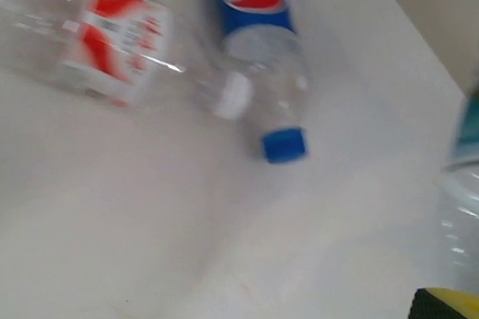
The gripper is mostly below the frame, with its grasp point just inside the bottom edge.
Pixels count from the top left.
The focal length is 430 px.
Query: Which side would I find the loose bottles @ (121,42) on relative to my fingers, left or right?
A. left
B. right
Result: A.
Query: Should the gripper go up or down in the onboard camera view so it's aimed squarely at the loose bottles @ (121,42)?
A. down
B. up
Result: B.
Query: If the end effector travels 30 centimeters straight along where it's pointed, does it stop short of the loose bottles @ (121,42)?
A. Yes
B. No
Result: B.
